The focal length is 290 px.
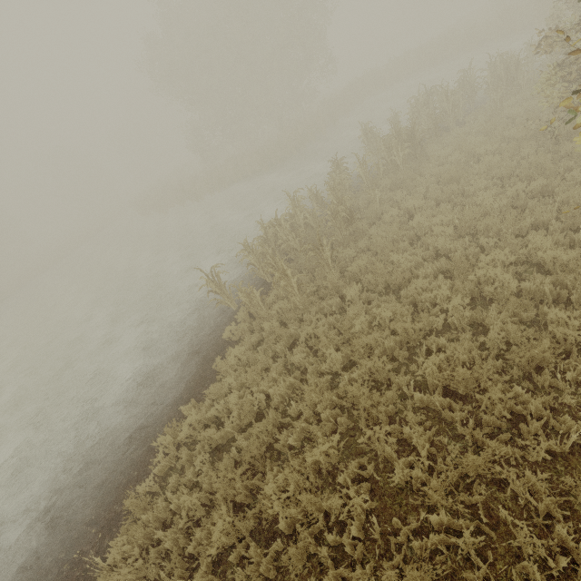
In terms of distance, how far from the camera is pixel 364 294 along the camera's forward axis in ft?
24.5

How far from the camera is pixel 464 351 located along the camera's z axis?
5.27 meters

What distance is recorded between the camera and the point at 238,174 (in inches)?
1018

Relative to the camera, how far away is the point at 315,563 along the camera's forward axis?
418cm

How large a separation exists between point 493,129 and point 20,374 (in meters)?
24.8

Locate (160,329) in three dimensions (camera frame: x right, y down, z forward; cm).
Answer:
(-531, 161, 1184)

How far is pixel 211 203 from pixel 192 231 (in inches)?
189

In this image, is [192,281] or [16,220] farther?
[16,220]

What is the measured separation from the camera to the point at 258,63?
1088 inches

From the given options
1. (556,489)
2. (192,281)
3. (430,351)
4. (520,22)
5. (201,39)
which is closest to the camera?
(556,489)

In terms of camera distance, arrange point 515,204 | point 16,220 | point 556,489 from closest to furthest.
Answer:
point 556,489, point 515,204, point 16,220

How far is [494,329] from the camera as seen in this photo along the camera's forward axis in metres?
5.32

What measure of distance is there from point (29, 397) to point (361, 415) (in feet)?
49.6

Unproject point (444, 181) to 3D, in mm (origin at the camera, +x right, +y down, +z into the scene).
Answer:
(5148, -3660, 9719)

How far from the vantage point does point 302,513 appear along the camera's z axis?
4164 mm

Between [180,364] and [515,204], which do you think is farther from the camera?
[180,364]

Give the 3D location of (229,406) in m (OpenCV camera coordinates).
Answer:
(-1.42, 2.69, 6.75)

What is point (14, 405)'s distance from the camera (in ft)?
42.3

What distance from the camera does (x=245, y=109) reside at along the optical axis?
28719 mm

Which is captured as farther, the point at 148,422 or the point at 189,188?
the point at 189,188
